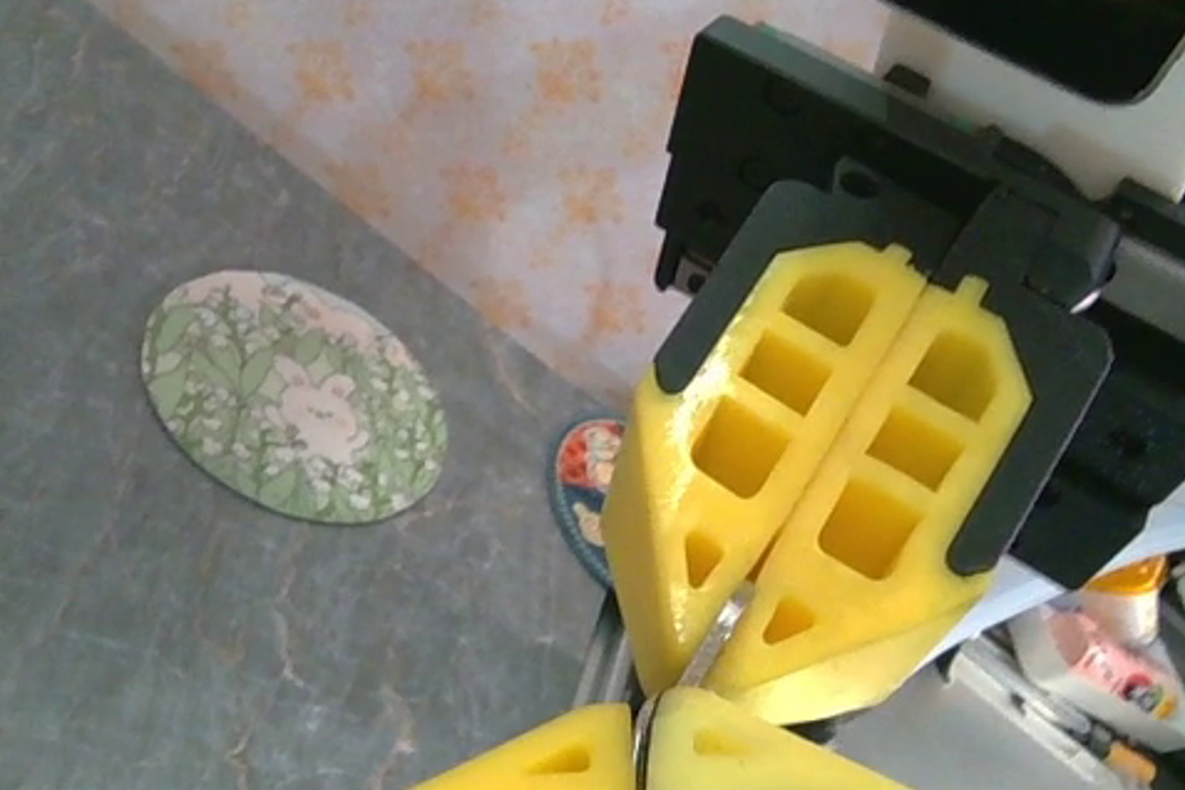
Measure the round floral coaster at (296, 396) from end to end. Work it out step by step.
Physical size: about 18.0 cm
Edges: (147, 325), (440, 471)
Apparent size = sqrt((440 - 147)^2 + (471 - 325)^2) = 327 px
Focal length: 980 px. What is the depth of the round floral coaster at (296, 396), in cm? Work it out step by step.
Distance = focal length * physical size / apparent size = 980 * 18.0 / 327 = 53.9 cm
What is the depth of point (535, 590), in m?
0.58
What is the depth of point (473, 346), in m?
0.69
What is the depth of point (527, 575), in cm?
58.8
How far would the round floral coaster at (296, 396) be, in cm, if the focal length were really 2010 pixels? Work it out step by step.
Distance = focal length * physical size / apparent size = 2010 * 18.0 / 327 = 110.6 cm
